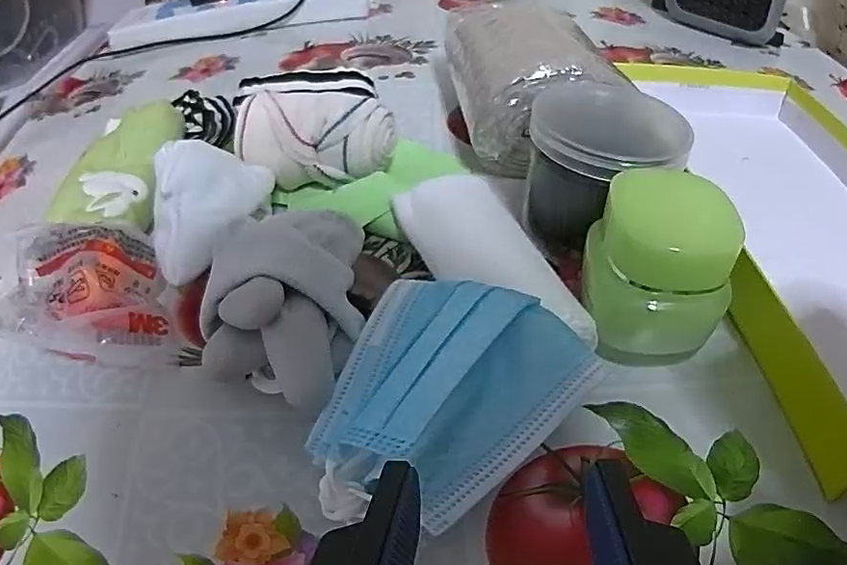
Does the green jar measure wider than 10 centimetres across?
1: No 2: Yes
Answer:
1
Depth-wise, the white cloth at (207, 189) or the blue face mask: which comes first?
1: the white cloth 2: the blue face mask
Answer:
2
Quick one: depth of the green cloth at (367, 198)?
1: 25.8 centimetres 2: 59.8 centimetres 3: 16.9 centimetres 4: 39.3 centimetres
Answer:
1
